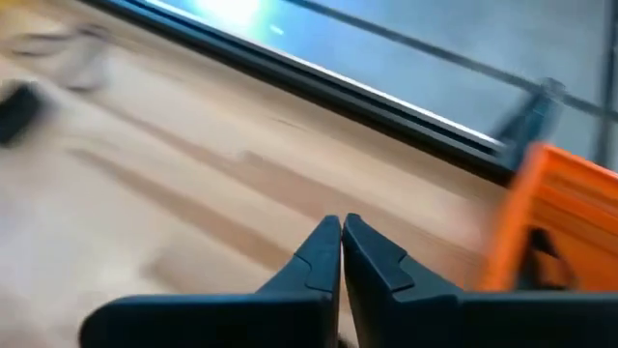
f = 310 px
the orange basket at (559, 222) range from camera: 22.0 centimetres
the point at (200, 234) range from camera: 21.5 centimetres
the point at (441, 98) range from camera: 123.5 centimetres
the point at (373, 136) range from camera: 26.3 centimetres
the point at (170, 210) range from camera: 22.3 centimetres
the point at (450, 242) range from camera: 22.0 centimetres
